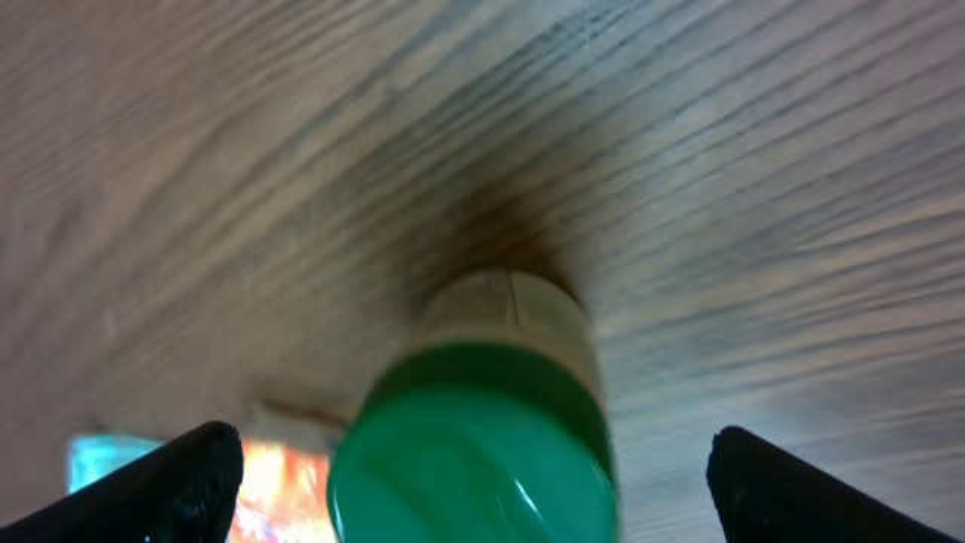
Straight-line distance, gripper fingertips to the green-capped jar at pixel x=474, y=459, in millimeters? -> Around 6 mm.
